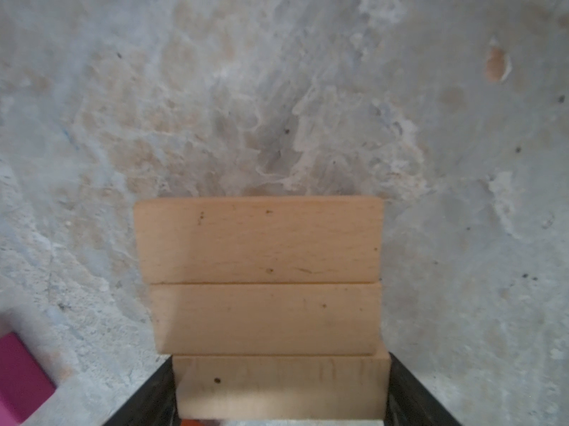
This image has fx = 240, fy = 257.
**Question:** What distance is point (313, 174) from the camera at?
**Answer:** 8.5 cm.

**Question:** How far does the camera sit from point (77, 189)?
**Answer:** 8.5 cm.

**Question:** what is distance between point (77, 189) and point (282, 252)
**Answer:** 7.7 cm.

